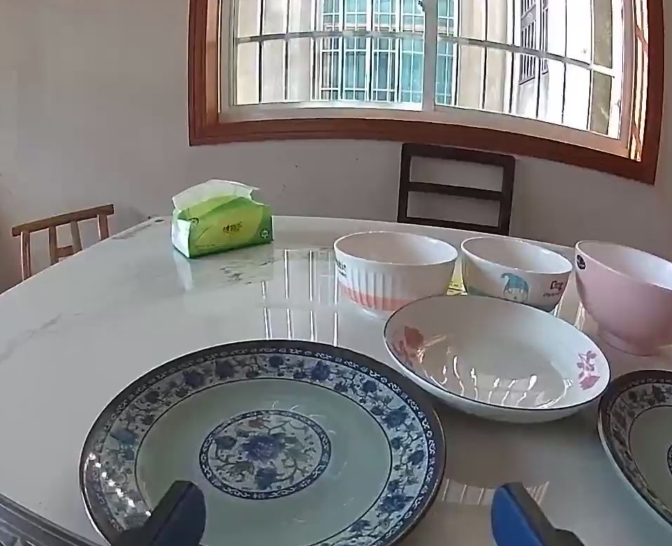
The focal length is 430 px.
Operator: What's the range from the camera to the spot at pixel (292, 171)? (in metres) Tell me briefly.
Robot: About 1.36 m.
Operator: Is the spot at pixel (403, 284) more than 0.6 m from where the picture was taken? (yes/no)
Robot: no
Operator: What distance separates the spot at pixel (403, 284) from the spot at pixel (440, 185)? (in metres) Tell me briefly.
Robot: ~0.99 m
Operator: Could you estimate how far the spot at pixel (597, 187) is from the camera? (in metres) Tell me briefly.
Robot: Somewhere near 1.19 m.
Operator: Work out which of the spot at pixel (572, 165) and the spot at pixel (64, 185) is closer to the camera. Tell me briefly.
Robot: The nearer one is the spot at pixel (572, 165).
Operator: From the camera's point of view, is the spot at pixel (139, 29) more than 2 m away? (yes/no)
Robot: no
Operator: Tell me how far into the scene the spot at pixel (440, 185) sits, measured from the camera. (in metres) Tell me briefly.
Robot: I'd say 1.27 m.
